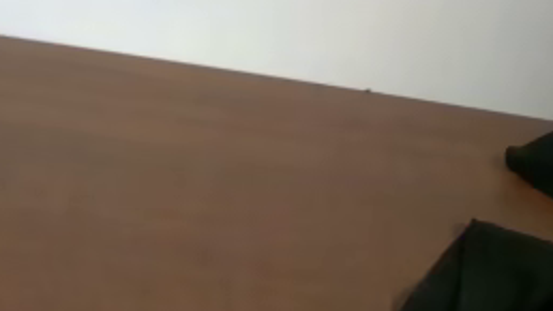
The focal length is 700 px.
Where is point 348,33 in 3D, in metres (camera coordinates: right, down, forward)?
(0.063, -0.107, 0.608)

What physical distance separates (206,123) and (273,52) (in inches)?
4.81

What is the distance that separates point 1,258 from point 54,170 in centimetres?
9.2

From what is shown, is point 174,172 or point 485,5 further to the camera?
point 485,5

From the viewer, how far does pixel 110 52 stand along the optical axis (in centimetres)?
61.7

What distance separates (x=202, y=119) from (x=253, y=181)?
0.091 metres

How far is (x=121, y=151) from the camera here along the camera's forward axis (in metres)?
0.475

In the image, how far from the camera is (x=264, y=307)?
36.1cm

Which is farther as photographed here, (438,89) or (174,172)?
(438,89)

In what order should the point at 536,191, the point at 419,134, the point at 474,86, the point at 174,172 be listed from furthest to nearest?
the point at 474,86 → the point at 419,134 → the point at 536,191 → the point at 174,172

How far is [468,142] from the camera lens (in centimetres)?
57.6

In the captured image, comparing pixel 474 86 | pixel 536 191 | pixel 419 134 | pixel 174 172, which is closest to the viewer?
pixel 174 172

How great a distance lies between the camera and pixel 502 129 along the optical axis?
0.609m

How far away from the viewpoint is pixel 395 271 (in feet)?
1.334

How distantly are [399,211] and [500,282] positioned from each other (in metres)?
0.093

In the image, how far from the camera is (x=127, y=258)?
37.8cm

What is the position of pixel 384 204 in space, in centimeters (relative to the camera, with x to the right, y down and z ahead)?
(7.3, 3.3, 47.0)

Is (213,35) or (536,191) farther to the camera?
(213,35)

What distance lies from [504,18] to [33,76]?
1.300 feet

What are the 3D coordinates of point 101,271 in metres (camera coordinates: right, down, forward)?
(-0.092, 0.061, 0.367)

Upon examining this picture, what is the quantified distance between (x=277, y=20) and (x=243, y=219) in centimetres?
23.6

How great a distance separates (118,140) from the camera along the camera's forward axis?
489mm

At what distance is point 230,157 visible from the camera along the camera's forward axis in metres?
0.493
